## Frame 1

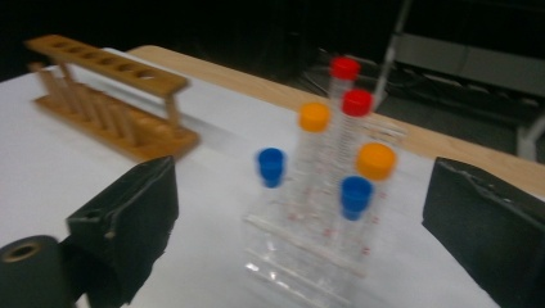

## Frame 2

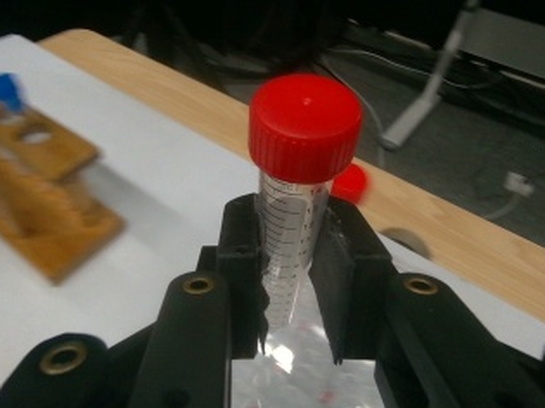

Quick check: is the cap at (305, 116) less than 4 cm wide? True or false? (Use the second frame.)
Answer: True
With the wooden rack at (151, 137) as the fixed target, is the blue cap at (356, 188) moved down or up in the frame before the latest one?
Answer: Up
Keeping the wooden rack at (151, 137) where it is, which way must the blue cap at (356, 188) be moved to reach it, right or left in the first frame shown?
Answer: Left
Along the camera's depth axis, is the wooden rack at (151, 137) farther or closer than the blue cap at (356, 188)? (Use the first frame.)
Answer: Farther
